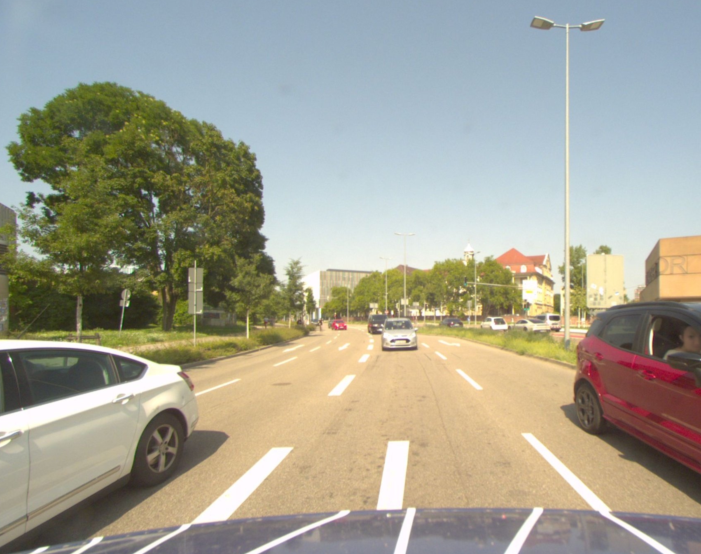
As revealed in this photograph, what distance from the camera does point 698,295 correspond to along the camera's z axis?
24.5 m

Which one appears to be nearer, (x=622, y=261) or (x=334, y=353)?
(x=622, y=261)

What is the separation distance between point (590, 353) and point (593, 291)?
723 cm

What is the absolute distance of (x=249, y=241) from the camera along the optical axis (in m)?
32.7

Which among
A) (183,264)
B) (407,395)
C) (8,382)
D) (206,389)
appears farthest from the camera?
(183,264)

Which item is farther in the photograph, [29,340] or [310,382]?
[29,340]

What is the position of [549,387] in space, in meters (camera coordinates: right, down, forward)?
(4.43, 2.43, 7.50)

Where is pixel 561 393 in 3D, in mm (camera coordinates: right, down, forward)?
(4394, 2398, 6979)

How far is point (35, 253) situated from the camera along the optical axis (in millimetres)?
10628

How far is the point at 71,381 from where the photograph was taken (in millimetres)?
3744

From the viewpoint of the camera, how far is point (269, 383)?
1044 centimetres

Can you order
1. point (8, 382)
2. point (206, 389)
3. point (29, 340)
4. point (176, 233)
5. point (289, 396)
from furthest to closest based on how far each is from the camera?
1. point (176, 233)
2. point (29, 340)
3. point (206, 389)
4. point (289, 396)
5. point (8, 382)

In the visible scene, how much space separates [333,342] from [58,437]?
2446cm

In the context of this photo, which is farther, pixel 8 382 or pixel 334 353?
pixel 334 353

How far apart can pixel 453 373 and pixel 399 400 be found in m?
3.54

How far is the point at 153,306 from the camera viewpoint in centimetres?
4080

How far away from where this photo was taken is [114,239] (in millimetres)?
11077

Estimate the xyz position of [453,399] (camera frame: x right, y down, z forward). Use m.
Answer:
(2.06, 2.43, 6.98)

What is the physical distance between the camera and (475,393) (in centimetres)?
745

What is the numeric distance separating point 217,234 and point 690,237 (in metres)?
37.1

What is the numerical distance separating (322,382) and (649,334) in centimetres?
806

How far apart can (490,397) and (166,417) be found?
553cm

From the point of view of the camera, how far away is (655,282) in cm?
2931
